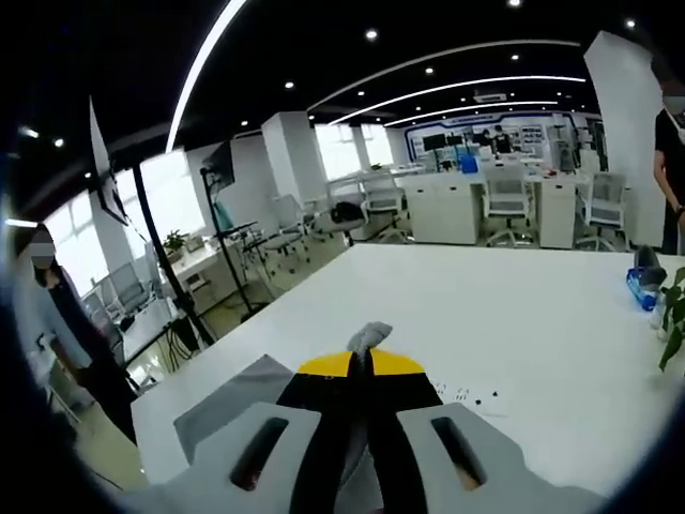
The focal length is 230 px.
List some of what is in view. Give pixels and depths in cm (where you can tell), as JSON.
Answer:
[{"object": "table", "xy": [515, 321], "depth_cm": 39.3}, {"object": "towel", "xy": [369, 334]}]

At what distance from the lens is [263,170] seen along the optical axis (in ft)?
15.578

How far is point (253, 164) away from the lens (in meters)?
4.545

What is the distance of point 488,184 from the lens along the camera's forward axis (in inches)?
79.98

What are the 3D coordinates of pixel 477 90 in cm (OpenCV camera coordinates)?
(314.7, -406.5, 405.6)

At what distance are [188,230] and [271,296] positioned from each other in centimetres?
287.1

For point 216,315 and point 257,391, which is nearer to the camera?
point 257,391

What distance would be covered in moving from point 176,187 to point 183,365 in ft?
14.982

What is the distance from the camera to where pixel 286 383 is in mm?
405

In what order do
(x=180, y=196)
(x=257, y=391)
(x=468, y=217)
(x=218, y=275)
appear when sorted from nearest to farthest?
(x=257, y=391), (x=468, y=217), (x=218, y=275), (x=180, y=196)

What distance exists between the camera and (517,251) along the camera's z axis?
0.651 m

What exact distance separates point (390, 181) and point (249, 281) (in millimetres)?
2390

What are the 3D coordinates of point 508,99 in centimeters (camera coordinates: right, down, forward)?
(424.8, -415.1, 407.0)

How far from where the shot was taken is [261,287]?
2.749m

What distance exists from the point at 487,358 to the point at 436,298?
0.243m

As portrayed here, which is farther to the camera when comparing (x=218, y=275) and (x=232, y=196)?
(x=232, y=196)

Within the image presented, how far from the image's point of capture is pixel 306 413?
0.054m

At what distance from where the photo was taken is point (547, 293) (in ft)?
1.376
